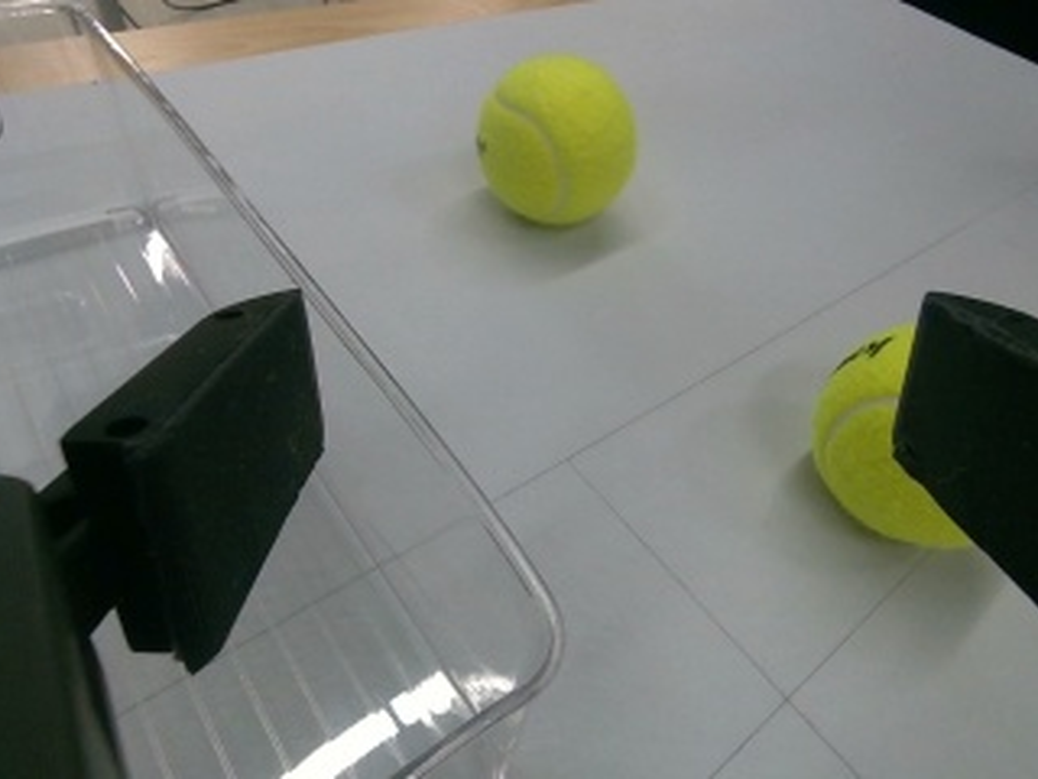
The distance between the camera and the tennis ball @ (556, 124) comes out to 26 cm.
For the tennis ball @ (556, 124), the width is 6 cm.
